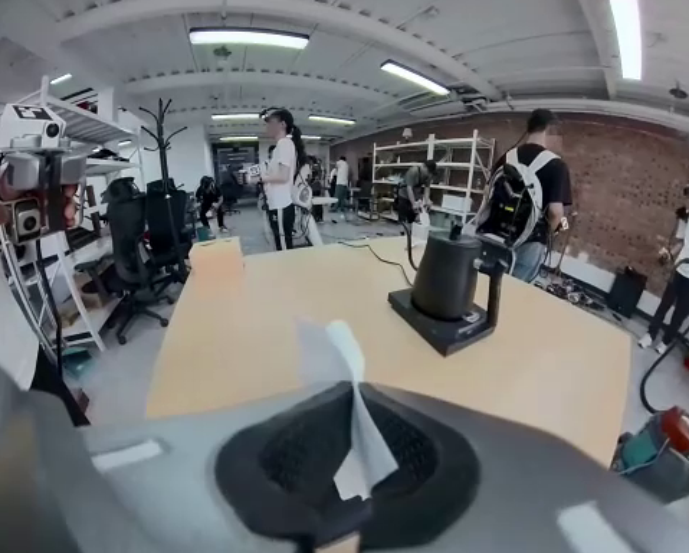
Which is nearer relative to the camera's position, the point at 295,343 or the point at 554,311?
the point at 295,343

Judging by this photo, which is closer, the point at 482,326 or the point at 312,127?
the point at 482,326

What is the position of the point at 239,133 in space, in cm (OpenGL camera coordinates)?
(-301.6, 402.6, -518.8)

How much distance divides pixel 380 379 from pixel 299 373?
4.82 inches

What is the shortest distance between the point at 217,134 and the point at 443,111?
19.317 feet

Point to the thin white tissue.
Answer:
[343,357]

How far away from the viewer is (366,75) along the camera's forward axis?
9.276 ft

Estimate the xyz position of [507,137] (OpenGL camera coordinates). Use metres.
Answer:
(2.682, 2.330, -2.688)

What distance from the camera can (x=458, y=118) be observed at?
3401 mm

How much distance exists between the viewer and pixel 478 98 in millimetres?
2633

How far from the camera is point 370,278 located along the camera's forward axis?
62.4 cm

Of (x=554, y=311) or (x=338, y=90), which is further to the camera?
(x=338, y=90)

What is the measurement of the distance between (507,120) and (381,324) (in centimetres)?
435.2

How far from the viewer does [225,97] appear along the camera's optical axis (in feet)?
11.091

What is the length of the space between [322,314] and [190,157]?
6.773 m

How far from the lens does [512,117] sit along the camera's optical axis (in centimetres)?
248.8

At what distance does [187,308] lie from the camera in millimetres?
461

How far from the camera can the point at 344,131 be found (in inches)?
204.28
